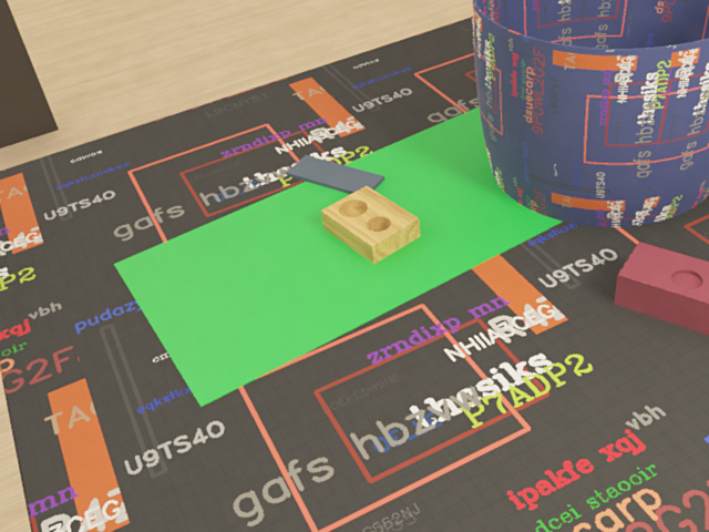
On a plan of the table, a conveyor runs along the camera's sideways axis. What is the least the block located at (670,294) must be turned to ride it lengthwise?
35°.
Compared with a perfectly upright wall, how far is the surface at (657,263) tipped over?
90°.
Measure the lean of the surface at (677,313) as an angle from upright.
0°.
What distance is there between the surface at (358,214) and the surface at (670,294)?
10.6 in.
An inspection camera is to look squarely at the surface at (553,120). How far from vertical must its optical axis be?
87°.
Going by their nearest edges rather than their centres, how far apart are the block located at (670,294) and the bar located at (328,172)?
9.7 in.
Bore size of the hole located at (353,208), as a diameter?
1.0 in.
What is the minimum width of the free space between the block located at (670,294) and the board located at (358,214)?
6.8 in.
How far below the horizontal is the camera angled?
40°.
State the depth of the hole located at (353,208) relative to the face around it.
0.4 in.
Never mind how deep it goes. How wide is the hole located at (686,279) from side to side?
0.8 in.
